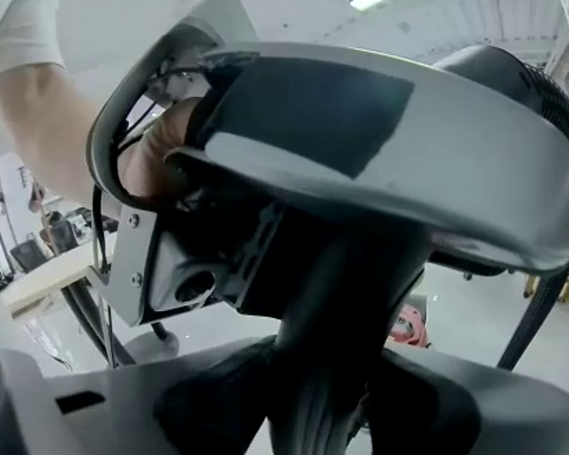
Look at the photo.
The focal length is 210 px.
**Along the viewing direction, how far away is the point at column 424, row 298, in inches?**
Roughly 24.4 inches

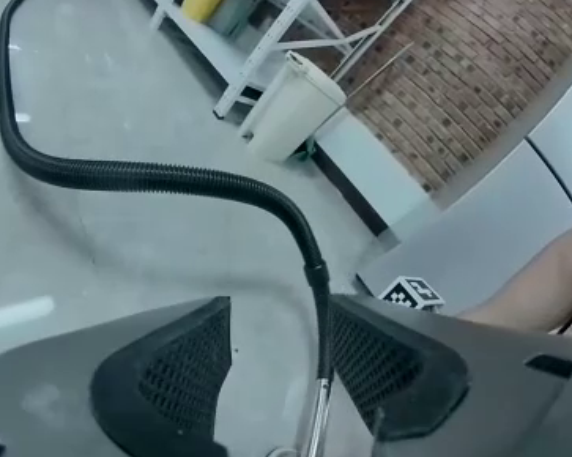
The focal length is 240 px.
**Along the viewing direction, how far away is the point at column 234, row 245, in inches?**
Roughly 22.1 inches

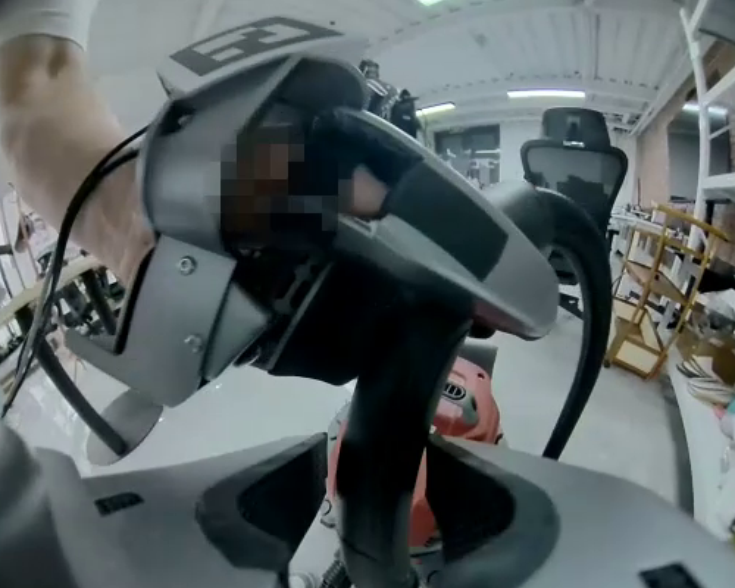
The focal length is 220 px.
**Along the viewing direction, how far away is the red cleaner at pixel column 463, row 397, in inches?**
Roughly 10.2 inches

